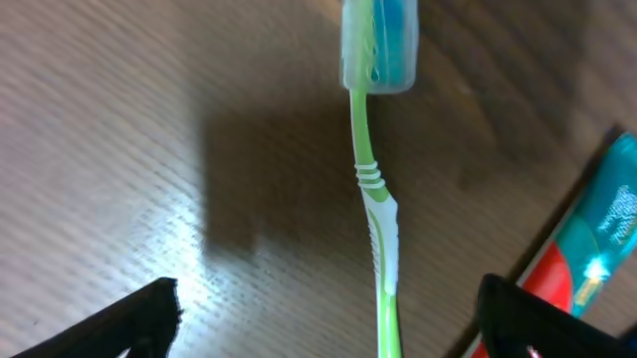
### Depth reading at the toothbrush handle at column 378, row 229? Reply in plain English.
11.8 centimetres, roughly.

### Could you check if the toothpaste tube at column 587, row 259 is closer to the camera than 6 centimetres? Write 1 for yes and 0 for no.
0

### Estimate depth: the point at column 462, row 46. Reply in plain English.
Depth: 11.6 centimetres.

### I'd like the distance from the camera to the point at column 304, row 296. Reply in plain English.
It's about 13.2 centimetres away.

